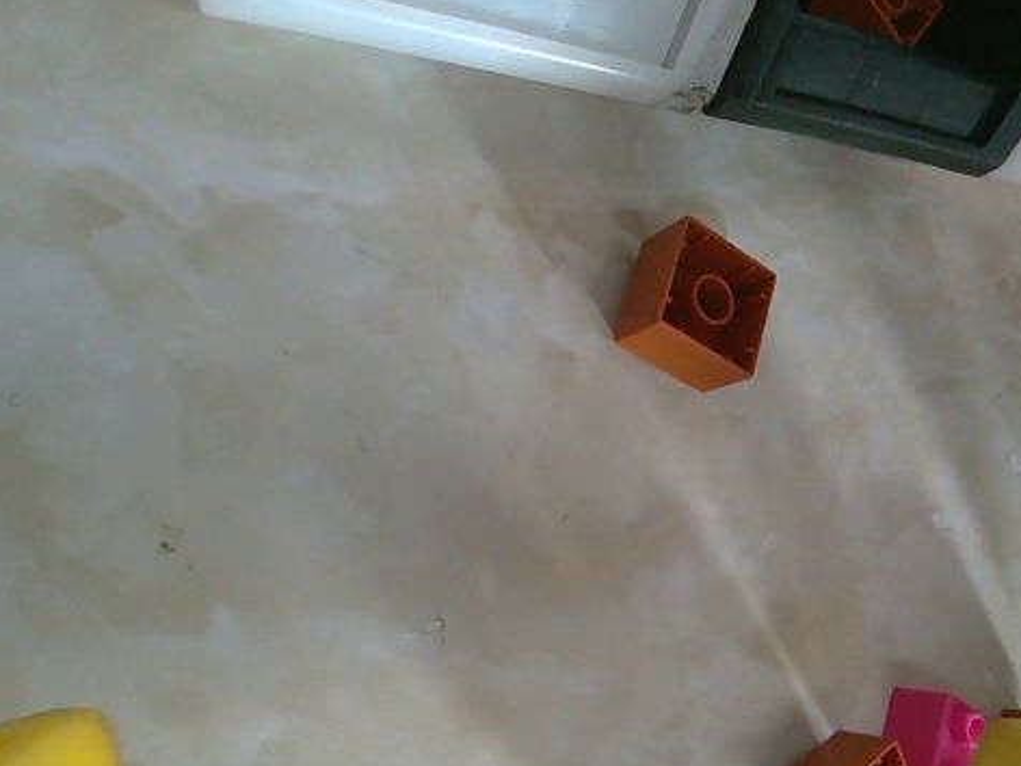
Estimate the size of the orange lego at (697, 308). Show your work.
Actual size ≈ 3.6 cm
Opposite edges: (675, 375), (721, 237)
Size in the image = √((721 - 675)² + (375 - 237)²) = 145 px
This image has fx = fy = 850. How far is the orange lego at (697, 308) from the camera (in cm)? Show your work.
Distance = focal length × actual size / size in the image = 850 × 3.6 / 145 = 21.1 cm
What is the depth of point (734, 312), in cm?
22.0
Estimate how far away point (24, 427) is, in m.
0.15
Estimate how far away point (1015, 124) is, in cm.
26.0
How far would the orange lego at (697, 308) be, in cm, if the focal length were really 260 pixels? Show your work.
Distance = focal length × actual size / size in the image = 260 × 3.6 / 145 = 6.5 cm
